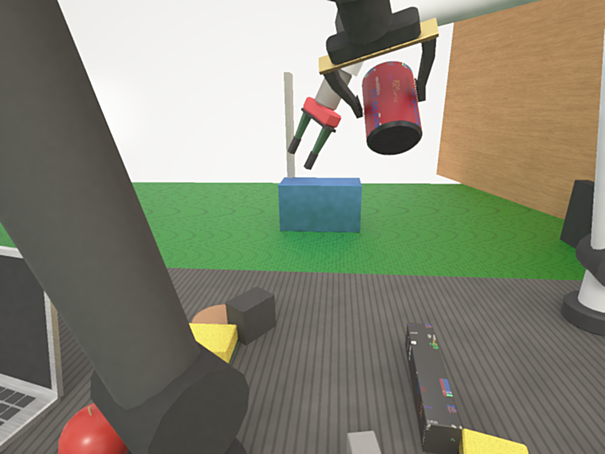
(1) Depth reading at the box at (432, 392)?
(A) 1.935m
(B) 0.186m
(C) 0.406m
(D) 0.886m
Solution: C
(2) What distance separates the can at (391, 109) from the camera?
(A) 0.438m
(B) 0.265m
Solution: A
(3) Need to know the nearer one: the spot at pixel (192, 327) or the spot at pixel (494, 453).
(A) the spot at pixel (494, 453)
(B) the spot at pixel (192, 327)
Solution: A
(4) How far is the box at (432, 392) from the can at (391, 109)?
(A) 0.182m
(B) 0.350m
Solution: B
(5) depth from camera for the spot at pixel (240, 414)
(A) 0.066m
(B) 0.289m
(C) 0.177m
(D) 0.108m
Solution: B
